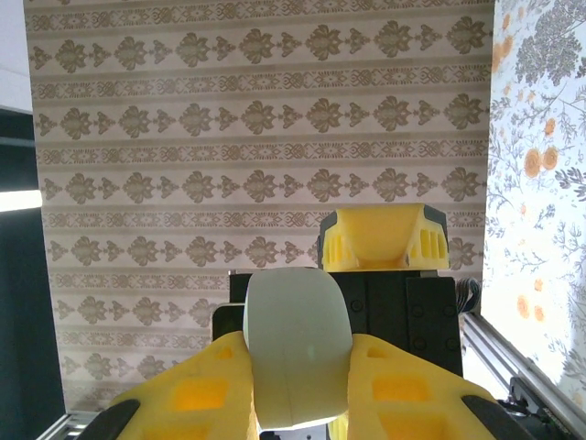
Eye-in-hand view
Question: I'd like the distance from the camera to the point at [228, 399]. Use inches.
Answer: 2.6 in

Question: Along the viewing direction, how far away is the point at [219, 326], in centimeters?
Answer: 18.5 cm

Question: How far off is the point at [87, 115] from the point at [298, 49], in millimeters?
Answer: 481 mm

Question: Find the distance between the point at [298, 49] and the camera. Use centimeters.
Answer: 71.7 cm

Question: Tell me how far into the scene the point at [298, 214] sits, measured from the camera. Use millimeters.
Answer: 757 mm

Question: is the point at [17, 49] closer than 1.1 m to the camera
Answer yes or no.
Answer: No

